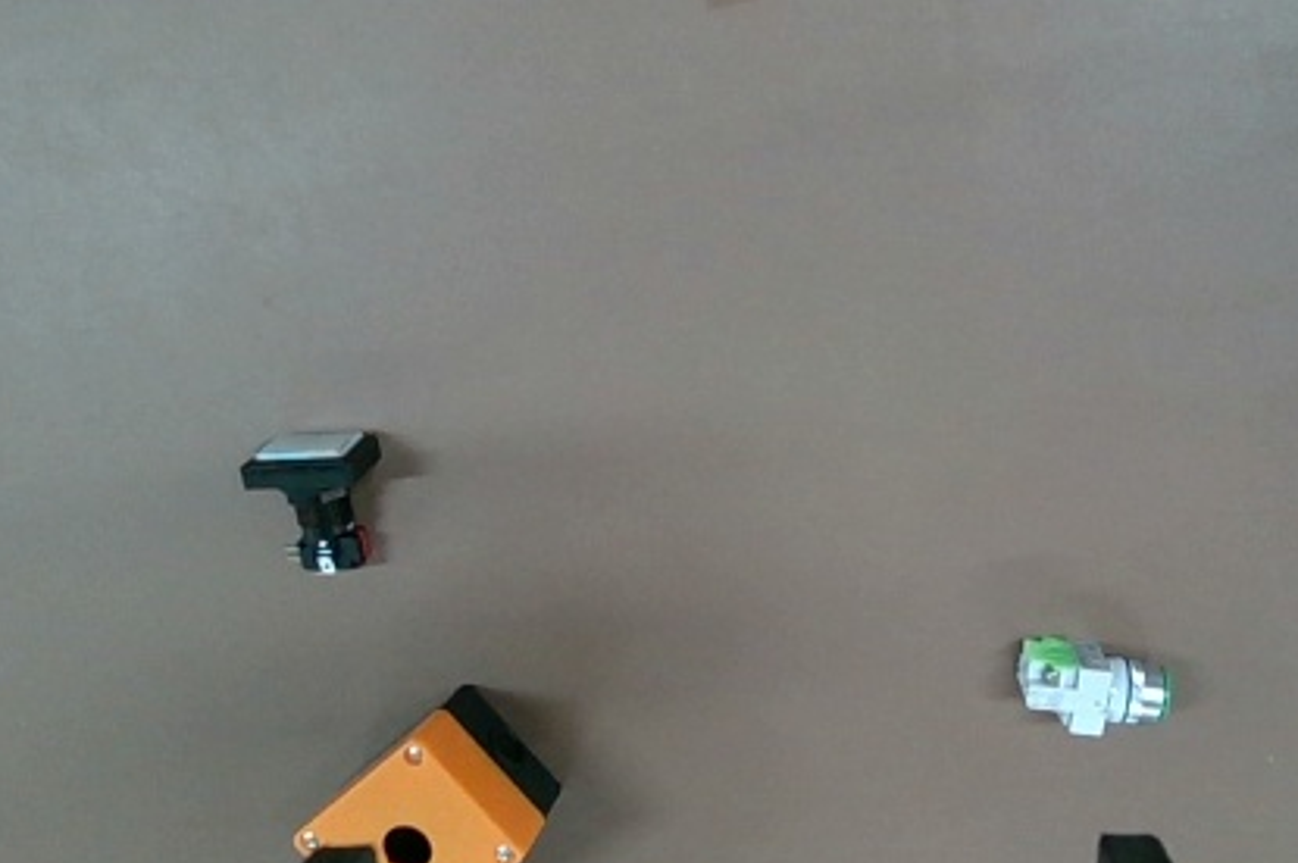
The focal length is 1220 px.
Is the white cap at (314, 489) to the left or right of the green-tipped white button in the image? Format: JSON
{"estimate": "left"}
To get to the green-tipped white button, what vertical direction in the photo does the orange box at (430, 817) need to move in? Format: JSON
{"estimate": "up"}
In the photo, is the orange box at (430, 817) further right or further left than the green-tipped white button? Format: JSON
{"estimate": "left"}
Quick one: the green-tipped white button wider than 0.098 m? Format: JSON
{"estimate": false}
As seen in the frame, should the white cap at (314, 489) be carried up or down to reach the green-tipped white button? Format: JSON
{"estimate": "down"}
